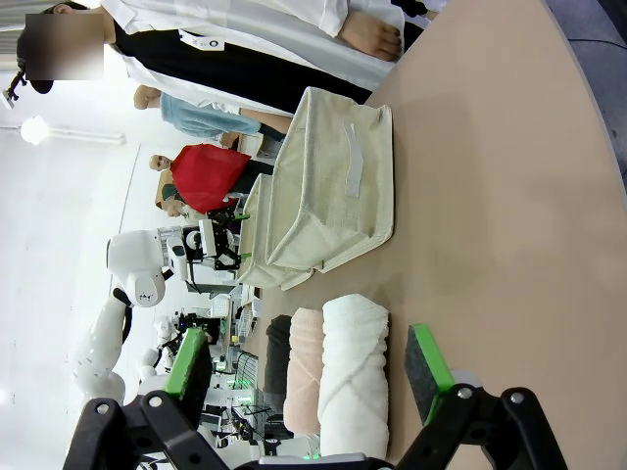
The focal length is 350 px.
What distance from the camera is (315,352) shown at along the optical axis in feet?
1.89

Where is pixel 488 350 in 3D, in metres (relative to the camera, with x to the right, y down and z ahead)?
(0.155, 0.096, 0.280)

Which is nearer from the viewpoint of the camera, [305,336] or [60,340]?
[305,336]

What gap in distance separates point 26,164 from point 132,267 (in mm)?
5009

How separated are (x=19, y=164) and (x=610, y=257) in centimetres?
581.8

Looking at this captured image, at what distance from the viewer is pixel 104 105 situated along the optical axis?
12.174ft

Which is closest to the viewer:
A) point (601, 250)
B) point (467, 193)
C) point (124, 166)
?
point (601, 250)

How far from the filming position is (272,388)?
2.355ft

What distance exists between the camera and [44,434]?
3.07 meters

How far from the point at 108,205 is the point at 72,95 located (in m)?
1.57

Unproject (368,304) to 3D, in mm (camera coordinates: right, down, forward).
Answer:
(67, 76, 427)

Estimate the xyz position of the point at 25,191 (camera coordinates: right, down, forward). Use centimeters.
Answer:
(-401.4, -70.1, 374.5)

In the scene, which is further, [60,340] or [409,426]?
[60,340]

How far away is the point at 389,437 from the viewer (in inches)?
15.48

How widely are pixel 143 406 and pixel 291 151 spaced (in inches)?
24.78

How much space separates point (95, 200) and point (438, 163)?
4913mm

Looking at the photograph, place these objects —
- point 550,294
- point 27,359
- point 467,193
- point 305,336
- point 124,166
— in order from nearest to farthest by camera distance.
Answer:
1. point 550,294
2. point 467,193
3. point 305,336
4. point 27,359
5. point 124,166

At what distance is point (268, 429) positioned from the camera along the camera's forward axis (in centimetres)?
200.4

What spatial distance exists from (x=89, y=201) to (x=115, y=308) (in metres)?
4.31

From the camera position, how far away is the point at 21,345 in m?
3.27

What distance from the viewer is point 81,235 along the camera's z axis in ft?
13.10

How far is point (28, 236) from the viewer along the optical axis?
365.6cm

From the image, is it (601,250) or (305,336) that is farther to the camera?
(305,336)
